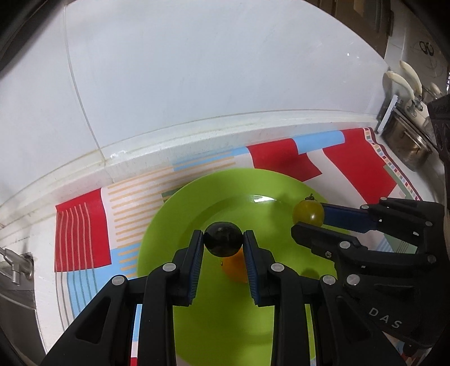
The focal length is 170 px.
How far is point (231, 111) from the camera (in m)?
0.206
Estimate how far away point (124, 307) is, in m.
0.052
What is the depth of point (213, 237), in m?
0.109
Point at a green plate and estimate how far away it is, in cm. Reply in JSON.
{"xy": [222, 329], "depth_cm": 11.0}
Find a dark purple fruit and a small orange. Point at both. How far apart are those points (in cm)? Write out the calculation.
Dark purple fruit: pixel (222, 238), depth ≈ 10.8 cm
Small orange: pixel (233, 266), depth ≈ 12.7 cm
Difference across the image ≈ 3.0 cm
Depth difference = 12.7 - 10.8 = 1.9 cm
Total distance = sqrt(difference across the image^2 + depth difference^2) = sqrt(3.0^2 + 1.9^2) = 3.6 cm
